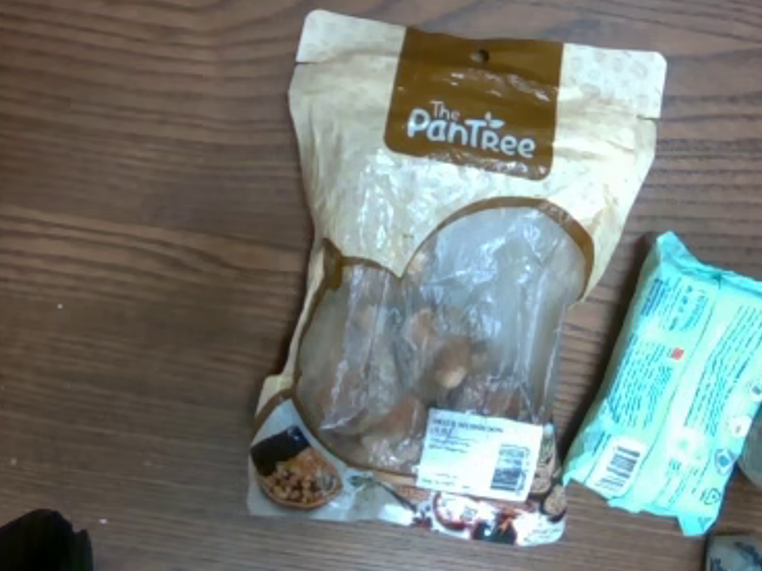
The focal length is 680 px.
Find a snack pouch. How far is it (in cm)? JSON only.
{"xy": [477, 139], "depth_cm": 27.5}
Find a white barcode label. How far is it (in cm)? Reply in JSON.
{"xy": [481, 449], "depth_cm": 28.4}
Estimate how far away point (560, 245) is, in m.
0.281
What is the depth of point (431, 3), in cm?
29.5
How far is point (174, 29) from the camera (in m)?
0.293
